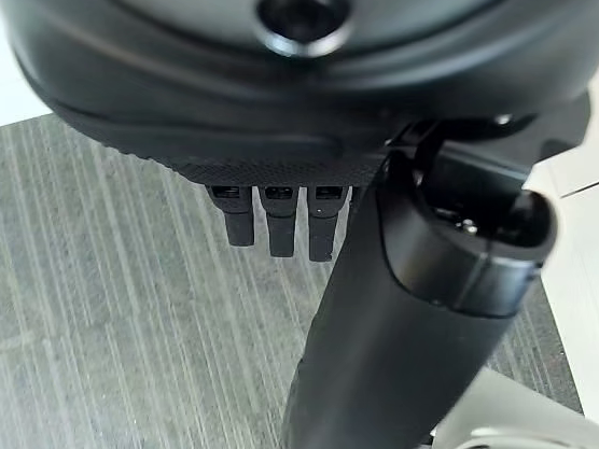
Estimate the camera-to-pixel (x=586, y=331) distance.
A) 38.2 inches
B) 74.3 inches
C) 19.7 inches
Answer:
C) 19.7 inches
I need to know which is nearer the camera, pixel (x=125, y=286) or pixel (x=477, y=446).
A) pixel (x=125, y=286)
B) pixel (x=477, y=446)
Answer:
B) pixel (x=477, y=446)
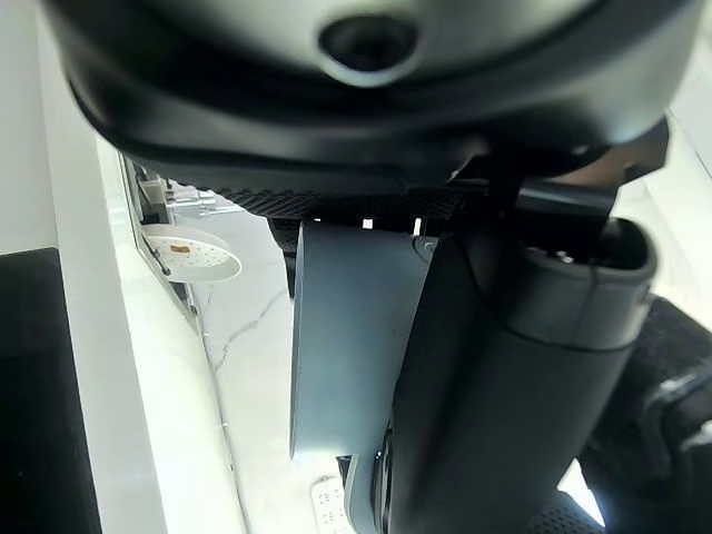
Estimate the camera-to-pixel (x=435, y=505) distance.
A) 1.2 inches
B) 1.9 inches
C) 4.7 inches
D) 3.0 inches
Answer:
D) 3.0 inches
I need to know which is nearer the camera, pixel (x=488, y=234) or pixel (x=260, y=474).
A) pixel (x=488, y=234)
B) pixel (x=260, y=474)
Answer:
A) pixel (x=488, y=234)
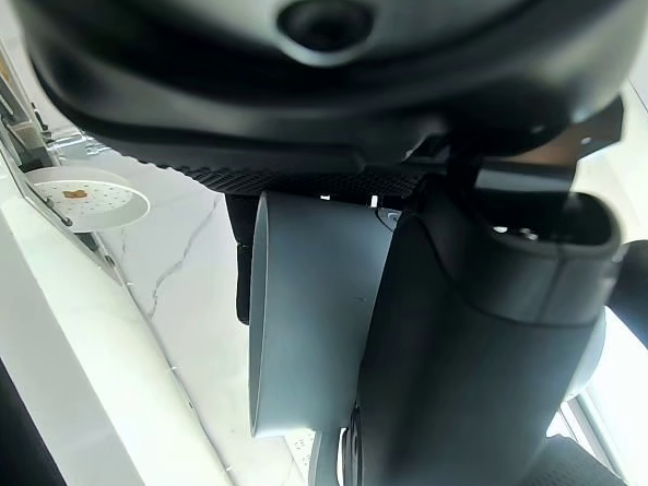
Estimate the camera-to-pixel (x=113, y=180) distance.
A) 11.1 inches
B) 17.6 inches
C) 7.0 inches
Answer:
B) 17.6 inches
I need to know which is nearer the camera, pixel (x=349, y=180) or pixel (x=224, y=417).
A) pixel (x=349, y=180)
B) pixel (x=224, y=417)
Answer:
A) pixel (x=349, y=180)
